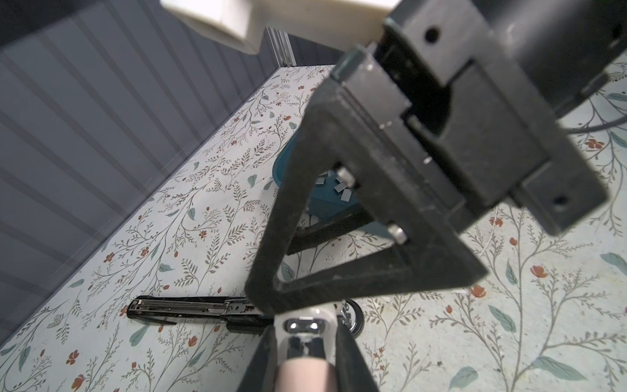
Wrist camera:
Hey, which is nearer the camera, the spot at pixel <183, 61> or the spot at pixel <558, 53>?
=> the spot at pixel <558, 53>
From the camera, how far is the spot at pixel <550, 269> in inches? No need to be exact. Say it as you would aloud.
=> nine inches
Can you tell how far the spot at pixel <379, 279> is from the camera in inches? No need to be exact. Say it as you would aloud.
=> three inches
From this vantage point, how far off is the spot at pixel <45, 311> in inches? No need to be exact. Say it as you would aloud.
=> fifteen inches
